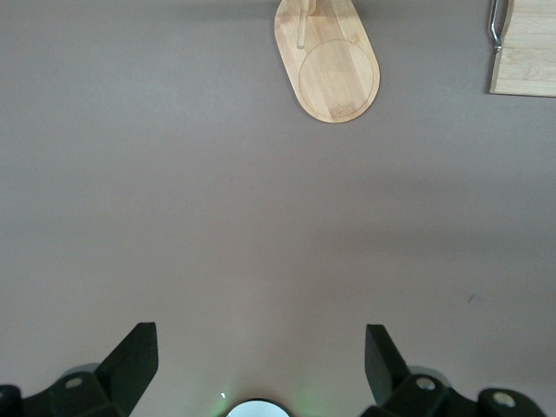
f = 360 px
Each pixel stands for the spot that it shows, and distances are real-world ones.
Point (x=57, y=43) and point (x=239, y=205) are 0.406 m apart.
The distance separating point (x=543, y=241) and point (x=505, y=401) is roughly 0.656 m.
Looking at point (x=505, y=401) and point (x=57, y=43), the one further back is point (x=57, y=43).
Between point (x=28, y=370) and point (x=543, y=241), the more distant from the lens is point (x=28, y=370).
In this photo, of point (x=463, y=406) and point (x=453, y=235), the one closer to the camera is point (x=463, y=406).
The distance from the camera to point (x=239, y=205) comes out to 0.630 m.
